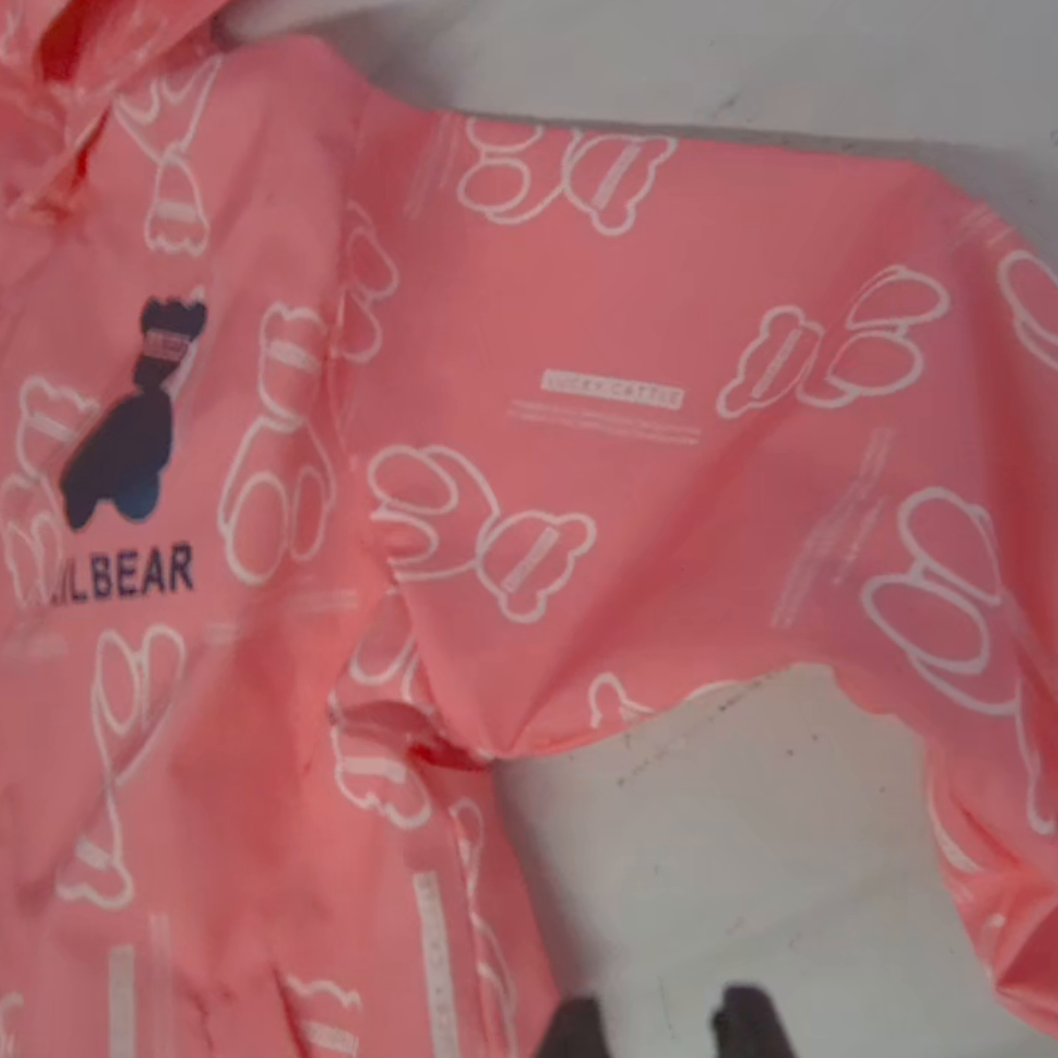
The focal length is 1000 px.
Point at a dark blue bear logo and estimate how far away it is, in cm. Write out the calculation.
Location: (118, 465)
Edge pixels: (106, 501), (161, 299)
Size in the image = sqrt((161 - 106)^2 + (501 - 299)^2) = 209 px
Real size: about 6.1 cm
Distance = focal length * real size / size in the image = 1000 * 6.1 / 209 = 29.2 cm
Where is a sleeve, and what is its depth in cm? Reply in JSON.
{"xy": [742, 420], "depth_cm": 26.1}
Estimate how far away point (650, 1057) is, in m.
0.252
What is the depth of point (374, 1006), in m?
0.266
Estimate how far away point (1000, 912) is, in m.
0.218
